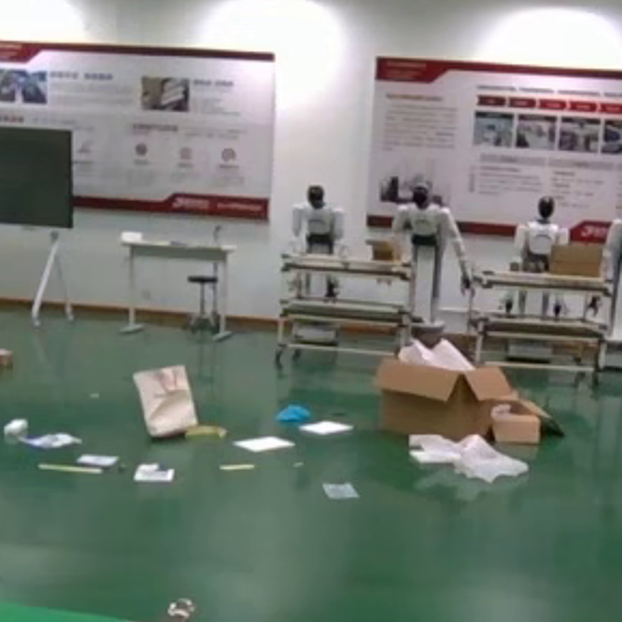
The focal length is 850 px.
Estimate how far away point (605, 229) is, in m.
6.699
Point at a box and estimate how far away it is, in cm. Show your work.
Position in the image: (427, 401)
Opposite edges: (383, 397), (492, 404)
Size in the image = √((492 − 383)² + (404 − 397)²) = 109 px
Physical size ≈ 60.6 cm
Distance = focal length × physical size ÷ size in the image = 850 × 60.6 ÷ 109 = 472.6 cm
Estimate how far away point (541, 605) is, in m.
2.763
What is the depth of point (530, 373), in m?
6.229
